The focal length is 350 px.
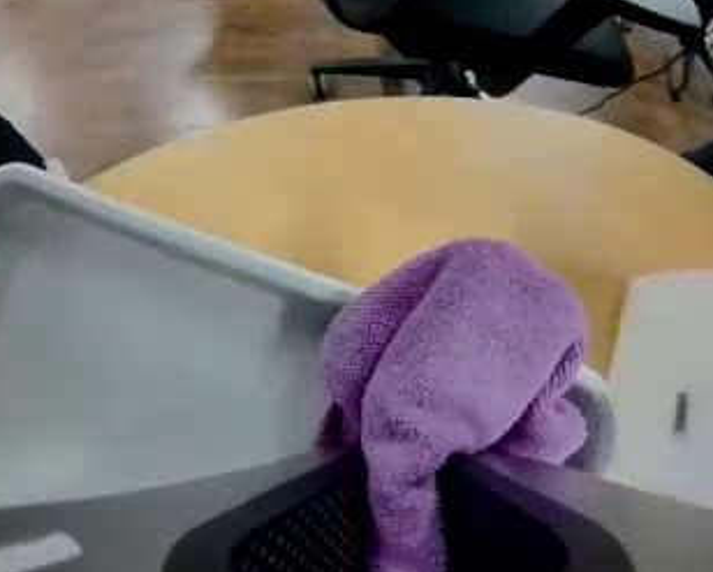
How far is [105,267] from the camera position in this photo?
122mm

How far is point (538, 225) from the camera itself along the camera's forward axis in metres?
0.146

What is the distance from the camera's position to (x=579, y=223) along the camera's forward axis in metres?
0.147

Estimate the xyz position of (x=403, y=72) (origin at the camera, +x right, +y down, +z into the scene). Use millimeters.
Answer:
(113, -573, 839)

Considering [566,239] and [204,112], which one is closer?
[566,239]

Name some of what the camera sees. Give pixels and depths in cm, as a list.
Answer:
- purple cloth [452,353]: 9.2 cm
- tray [116,369]: 11.9 cm
- round yellow-wood tabletop [440,195]: 14.7 cm

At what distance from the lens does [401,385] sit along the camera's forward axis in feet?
0.303

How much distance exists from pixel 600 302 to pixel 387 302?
0.379 feet

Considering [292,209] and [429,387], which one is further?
[292,209]

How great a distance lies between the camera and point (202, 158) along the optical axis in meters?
0.143

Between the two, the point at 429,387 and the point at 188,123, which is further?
the point at 188,123

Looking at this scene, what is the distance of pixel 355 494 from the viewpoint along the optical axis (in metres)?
0.090

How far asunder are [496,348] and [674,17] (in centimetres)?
50.4

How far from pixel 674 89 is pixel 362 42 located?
135.4 centimetres

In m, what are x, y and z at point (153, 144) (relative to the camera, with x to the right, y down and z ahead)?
(-0.573, -0.384, 0.885)

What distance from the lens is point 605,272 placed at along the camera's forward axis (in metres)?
0.144

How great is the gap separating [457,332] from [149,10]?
1463 millimetres

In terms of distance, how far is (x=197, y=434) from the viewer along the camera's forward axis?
0.389 ft
